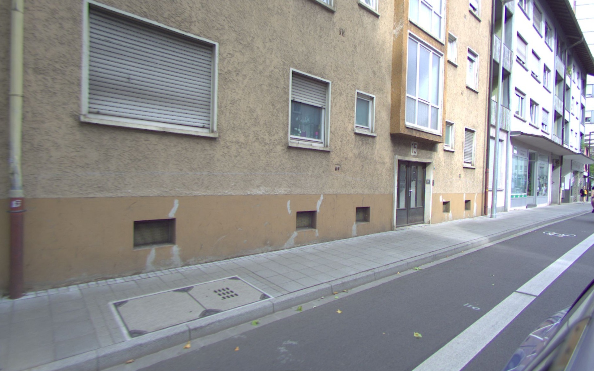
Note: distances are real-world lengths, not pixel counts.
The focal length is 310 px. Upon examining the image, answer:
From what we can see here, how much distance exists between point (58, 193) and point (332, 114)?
5098mm

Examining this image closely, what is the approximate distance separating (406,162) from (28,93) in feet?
27.9

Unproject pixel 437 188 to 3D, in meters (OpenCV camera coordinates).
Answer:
(4.81, 0.21, 10.21)

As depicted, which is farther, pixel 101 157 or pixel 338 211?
pixel 338 211

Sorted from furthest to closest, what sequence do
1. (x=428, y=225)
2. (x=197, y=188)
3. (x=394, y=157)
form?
1. (x=428, y=225)
2. (x=394, y=157)
3. (x=197, y=188)

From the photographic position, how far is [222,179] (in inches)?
202

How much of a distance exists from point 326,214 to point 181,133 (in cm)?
351

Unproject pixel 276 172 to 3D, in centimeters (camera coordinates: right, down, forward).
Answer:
(-32, -17, 585)

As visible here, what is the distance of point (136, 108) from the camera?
14.2 ft

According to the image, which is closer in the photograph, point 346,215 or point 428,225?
point 346,215

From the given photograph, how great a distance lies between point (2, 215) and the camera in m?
3.40

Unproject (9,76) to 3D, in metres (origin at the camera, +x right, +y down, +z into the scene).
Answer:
(-3.11, -1.11, 3.36)

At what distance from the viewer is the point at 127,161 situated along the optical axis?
13.8 ft

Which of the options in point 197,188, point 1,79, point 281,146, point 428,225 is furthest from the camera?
point 428,225

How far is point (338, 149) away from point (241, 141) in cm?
253

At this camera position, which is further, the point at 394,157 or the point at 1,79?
the point at 394,157

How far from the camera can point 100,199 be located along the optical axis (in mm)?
3999

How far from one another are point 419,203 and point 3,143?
10.1 m

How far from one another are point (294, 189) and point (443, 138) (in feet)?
19.9

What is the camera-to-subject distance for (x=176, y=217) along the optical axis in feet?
15.2

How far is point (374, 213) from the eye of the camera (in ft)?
25.9

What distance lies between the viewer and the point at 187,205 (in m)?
4.76

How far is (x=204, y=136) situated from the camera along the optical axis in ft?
16.0
